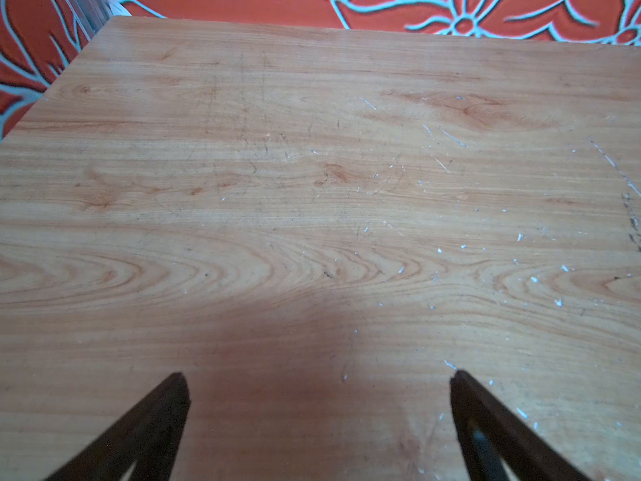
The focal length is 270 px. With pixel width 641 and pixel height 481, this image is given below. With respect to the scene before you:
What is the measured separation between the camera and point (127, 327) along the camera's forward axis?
16.0 cm

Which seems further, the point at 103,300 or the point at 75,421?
the point at 103,300

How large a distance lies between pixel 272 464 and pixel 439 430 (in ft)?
0.282

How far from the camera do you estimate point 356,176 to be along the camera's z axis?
0.226 meters

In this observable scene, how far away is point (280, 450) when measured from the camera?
136mm

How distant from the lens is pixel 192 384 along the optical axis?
14.8 centimetres

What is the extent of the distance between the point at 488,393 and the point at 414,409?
0.253ft

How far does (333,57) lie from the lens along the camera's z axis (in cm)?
31.5

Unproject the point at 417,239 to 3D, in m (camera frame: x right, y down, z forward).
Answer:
(0.071, -0.001, 0.199)

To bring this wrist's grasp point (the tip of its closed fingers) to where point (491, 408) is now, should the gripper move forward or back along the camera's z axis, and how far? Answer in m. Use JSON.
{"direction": "back", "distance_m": 0.019}

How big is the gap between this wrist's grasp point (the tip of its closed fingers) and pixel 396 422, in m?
0.075

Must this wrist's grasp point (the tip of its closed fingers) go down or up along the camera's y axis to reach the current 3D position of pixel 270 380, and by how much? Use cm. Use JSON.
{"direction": "down", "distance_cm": 2.4}

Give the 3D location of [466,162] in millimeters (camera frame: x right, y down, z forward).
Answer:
(131, -66, 240)

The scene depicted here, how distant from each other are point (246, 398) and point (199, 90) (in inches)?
10.73

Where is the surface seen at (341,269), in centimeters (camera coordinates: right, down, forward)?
(1.5, 1.8, 18.5)

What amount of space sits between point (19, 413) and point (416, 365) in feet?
0.687

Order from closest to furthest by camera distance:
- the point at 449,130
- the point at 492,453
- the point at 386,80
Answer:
the point at 492,453
the point at 449,130
the point at 386,80

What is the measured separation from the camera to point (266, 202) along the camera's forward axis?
0.685 feet

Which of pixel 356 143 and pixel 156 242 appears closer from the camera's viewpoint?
pixel 156 242

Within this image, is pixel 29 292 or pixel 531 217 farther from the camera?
pixel 531 217

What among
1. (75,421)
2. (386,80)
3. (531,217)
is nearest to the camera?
(75,421)

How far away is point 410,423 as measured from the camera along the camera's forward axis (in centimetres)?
14.4

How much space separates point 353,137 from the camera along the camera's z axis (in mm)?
250

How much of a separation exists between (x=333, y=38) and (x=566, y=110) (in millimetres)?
275

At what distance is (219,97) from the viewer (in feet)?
0.885

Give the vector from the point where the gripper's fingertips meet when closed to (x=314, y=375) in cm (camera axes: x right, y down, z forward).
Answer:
(-0.1, 2.2, 5.7)

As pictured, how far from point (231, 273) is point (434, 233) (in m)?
0.148
